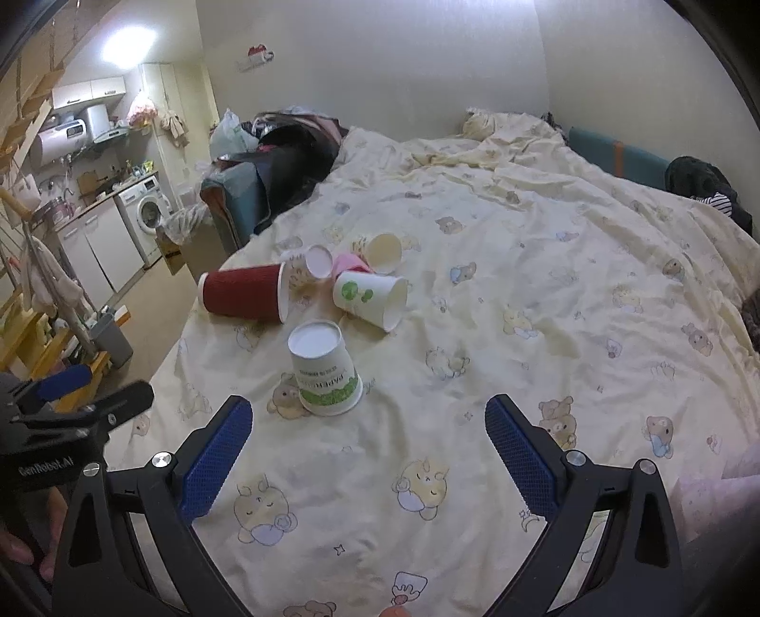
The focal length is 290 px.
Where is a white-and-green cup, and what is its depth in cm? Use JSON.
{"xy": [375, 298], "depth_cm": 35.1}
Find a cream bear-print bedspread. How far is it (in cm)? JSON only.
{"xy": [574, 290], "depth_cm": 36.4}
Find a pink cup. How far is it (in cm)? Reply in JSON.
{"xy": [344, 262], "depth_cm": 43.1}
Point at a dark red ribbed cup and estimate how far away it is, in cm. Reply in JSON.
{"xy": [254, 292], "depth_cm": 37.6}
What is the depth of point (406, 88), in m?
1.291
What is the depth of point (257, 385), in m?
0.331
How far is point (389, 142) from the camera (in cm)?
117.6
